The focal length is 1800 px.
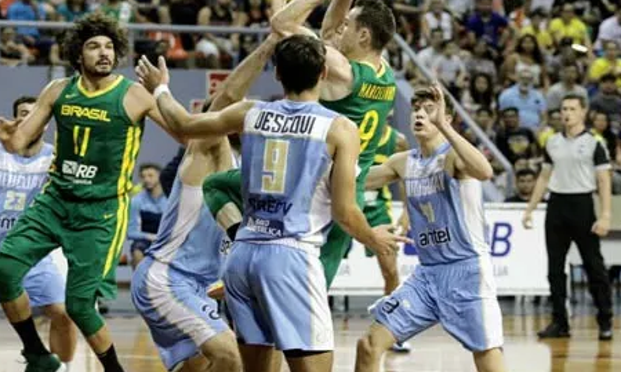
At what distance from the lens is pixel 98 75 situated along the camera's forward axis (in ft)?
31.0

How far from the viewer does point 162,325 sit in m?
8.37

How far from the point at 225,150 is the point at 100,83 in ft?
4.62

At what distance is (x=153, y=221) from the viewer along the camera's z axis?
63.3 ft

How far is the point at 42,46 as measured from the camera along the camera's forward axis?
71.9 feet

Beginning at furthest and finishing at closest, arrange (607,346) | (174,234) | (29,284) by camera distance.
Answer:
1. (607,346)
2. (29,284)
3. (174,234)

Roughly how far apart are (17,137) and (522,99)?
46.9ft

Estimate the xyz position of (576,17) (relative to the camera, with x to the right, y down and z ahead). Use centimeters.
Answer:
(374, -238, 2559)

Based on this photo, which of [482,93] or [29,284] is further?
[482,93]

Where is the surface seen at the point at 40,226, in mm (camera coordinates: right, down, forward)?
(-1445, 218, 9617)

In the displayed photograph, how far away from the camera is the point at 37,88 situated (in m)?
21.8

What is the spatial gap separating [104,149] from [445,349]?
23.7ft

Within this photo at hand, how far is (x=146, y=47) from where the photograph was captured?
21.9 metres

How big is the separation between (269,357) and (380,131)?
2.30m

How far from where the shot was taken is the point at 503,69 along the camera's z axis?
949 inches

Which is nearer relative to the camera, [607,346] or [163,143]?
[607,346]

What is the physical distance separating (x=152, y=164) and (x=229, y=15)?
356 centimetres

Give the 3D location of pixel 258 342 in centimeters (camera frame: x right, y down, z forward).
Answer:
(-20, 61, 705)

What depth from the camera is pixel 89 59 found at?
942 cm

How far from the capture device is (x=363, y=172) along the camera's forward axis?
9.07 meters

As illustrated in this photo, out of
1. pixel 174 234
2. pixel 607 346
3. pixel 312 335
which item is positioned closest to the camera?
pixel 312 335

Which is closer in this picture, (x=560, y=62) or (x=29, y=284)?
(x=29, y=284)

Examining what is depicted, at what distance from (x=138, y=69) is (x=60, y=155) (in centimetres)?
189
